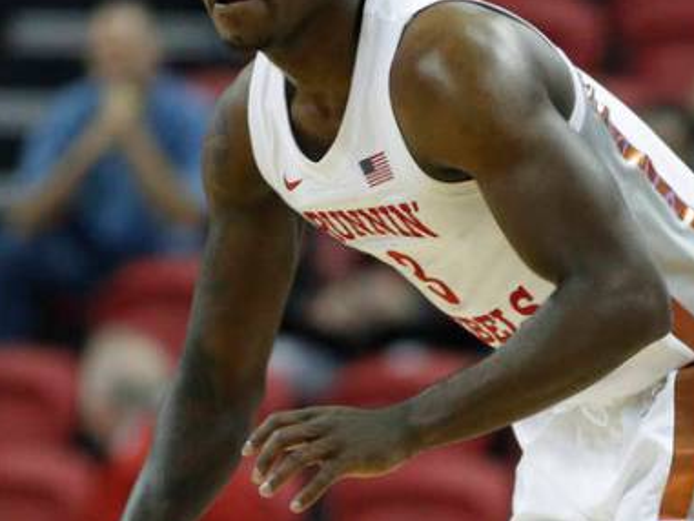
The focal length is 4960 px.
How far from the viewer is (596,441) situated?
7.27 meters

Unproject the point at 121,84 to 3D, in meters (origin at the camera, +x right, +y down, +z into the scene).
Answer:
(-0.76, -0.59, 16.61)

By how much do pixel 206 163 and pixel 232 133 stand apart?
160mm

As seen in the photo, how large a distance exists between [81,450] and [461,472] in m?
1.51

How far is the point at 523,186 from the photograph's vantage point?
643 centimetres

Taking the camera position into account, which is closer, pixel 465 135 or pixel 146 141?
pixel 465 135

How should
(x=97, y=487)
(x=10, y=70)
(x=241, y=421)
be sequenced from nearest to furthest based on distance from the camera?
(x=241, y=421) < (x=97, y=487) < (x=10, y=70)

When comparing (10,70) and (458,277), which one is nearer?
(458,277)

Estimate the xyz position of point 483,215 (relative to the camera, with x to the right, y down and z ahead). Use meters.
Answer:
(0.19, -0.06, 6.92)

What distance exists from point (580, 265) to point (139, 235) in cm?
1030

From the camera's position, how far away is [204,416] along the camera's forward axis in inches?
301

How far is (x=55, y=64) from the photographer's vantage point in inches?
797

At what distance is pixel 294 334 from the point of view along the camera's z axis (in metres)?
16.2

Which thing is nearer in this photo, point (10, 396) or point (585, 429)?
point (585, 429)

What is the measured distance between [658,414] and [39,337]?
974 centimetres

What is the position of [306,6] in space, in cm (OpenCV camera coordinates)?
(-5, -35, 676)

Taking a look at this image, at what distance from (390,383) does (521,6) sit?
11.8 ft

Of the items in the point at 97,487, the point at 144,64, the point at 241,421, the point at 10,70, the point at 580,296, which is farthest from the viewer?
the point at 10,70

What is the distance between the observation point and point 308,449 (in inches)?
240

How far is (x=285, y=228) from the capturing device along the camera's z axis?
764 centimetres

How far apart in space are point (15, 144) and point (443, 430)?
43.9 feet

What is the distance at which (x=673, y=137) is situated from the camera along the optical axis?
1540 cm

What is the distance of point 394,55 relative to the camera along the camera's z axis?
6766 millimetres
